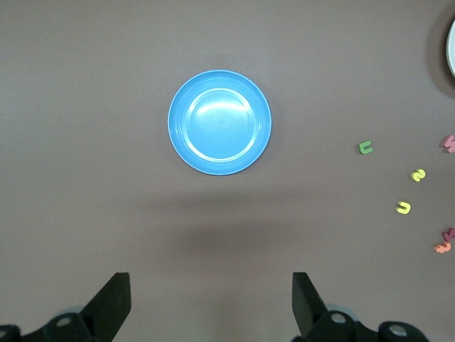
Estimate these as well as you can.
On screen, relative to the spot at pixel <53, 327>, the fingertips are higher.
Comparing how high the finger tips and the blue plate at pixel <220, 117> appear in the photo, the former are lower.
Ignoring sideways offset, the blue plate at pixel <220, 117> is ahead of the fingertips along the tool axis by 39cm.
